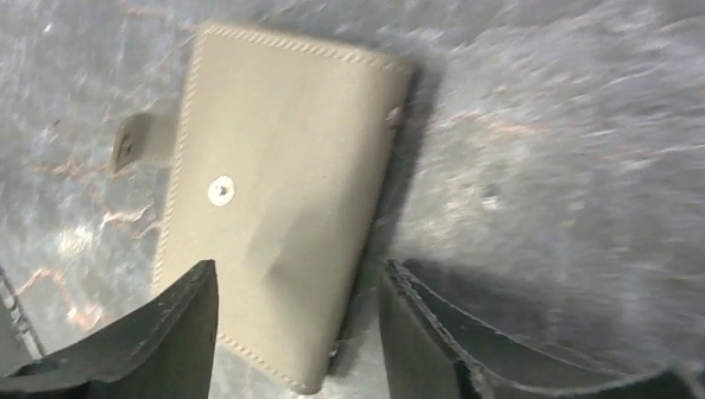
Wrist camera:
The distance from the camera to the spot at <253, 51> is 0.157 meters.
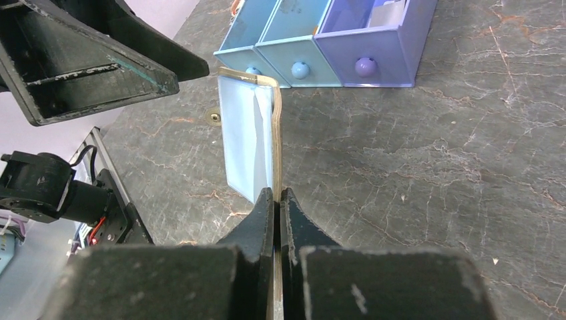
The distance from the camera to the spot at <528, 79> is 0.219 meters.
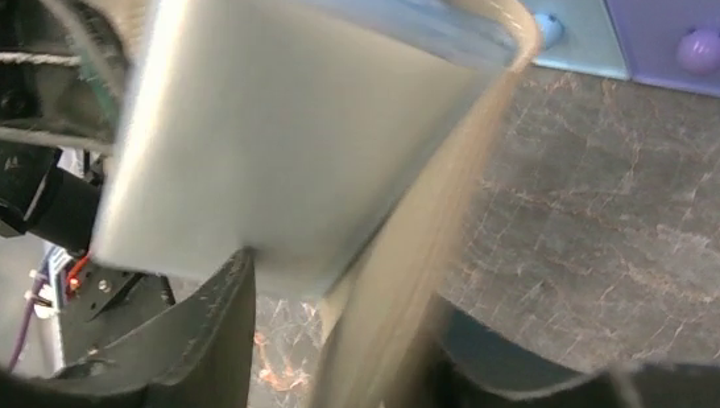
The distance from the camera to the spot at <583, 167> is 0.287 meters.
